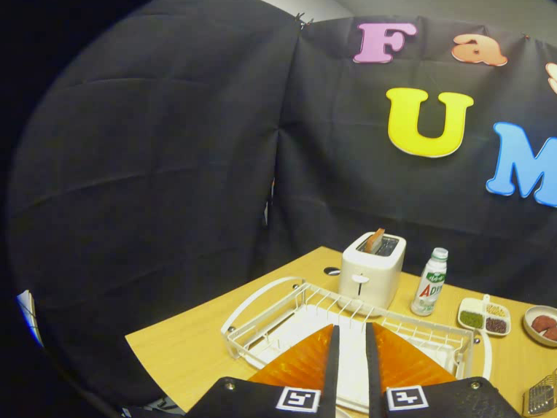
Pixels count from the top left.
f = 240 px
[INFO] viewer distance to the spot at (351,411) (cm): 22
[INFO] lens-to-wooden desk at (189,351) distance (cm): 39
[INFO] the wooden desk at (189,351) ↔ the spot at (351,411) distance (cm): 34
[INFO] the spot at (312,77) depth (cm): 98
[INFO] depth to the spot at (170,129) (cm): 74
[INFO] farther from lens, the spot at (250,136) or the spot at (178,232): spot at (250,136)
